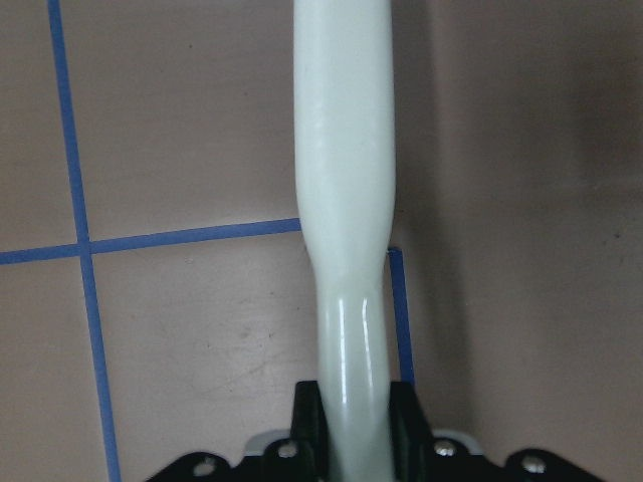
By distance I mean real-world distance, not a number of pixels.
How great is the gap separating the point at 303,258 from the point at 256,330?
0.221 feet

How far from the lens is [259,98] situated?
35.2cm

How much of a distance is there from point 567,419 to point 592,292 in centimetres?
9.7

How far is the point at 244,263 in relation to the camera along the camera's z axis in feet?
1.18

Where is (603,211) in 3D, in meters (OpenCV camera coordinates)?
(0.204, -0.023, 0.339)

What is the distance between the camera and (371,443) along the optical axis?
0.487 ft

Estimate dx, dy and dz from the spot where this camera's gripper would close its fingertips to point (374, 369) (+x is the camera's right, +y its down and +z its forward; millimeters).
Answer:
(4, -16, -8)

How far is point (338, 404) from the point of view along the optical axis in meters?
0.15

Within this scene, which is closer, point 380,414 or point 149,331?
point 380,414

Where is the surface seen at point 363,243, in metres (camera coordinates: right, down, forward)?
(0.013, 0.000, 0.160)

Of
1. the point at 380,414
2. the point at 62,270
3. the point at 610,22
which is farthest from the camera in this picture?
the point at 62,270

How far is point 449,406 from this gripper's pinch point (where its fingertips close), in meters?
0.22

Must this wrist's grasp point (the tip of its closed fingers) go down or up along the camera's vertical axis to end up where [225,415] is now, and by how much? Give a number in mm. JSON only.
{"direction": "down", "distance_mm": 78}

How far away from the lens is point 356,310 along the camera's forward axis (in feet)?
0.51

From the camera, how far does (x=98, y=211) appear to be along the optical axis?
364mm

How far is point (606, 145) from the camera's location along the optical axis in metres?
0.34

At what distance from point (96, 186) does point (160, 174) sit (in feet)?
0.17

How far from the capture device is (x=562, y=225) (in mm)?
342

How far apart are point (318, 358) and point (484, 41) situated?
0.935 feet

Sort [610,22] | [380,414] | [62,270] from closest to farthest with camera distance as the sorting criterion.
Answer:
1. [380,414]
2. [610,22]
3. [62,270]

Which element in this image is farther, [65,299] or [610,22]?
[65,299]

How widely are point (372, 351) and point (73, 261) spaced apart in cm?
30.3

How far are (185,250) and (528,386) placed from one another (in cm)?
28.0

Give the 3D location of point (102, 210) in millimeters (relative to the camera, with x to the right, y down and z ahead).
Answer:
(-173, -25, 364)

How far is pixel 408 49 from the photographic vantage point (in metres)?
0.34

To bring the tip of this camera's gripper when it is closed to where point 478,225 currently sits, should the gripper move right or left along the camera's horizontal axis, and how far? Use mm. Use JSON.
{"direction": "right", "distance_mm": 102}

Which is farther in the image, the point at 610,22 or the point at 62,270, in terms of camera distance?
the point at 62,270
